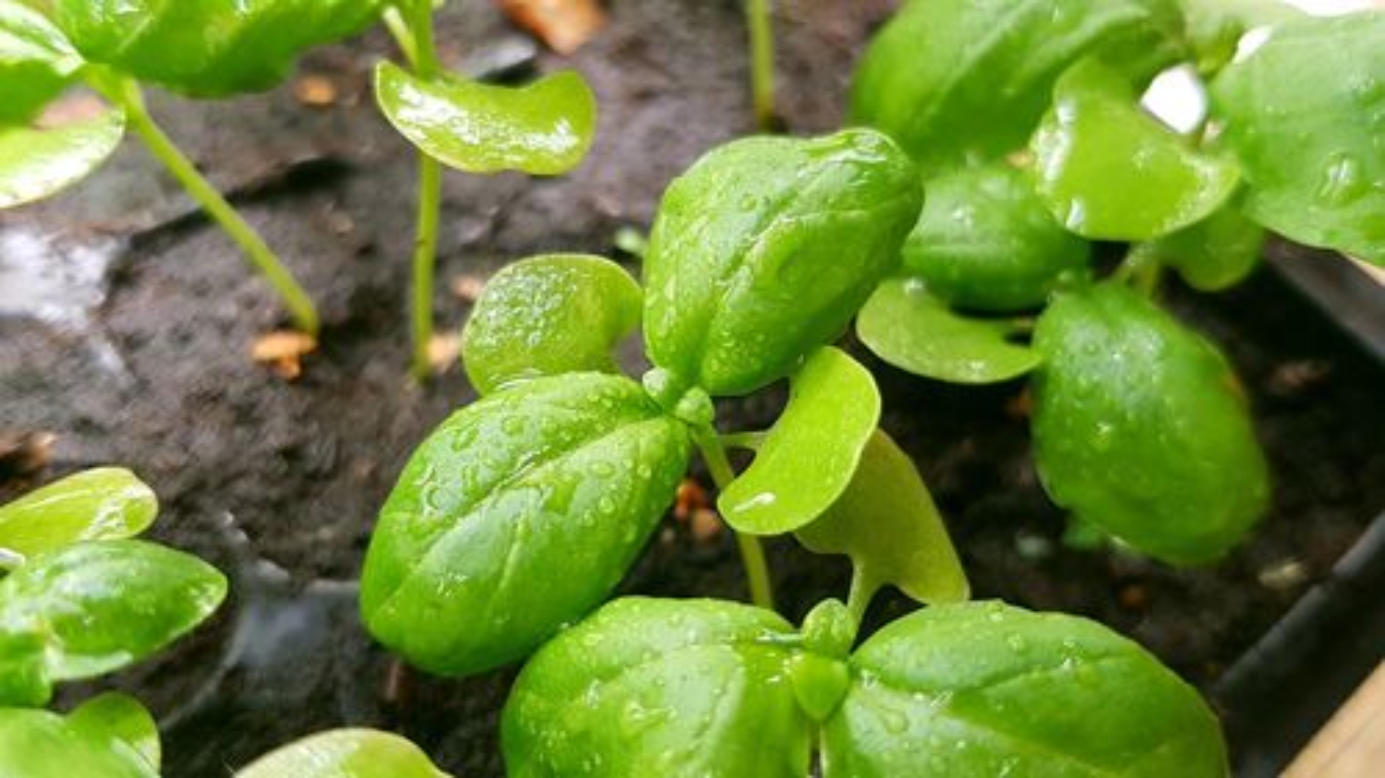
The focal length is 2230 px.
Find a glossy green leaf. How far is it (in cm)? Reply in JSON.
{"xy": [519, 519], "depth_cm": 14.1}
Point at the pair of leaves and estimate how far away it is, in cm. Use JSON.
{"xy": [857, 704], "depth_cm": 13.8}
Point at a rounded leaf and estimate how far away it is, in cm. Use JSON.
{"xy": [1015, 701], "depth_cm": 13.5}
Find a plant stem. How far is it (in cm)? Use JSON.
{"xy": [220, 209], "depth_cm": 17.5}
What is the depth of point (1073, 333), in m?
0.167
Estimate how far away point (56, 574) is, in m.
0.135
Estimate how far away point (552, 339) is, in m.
0.163
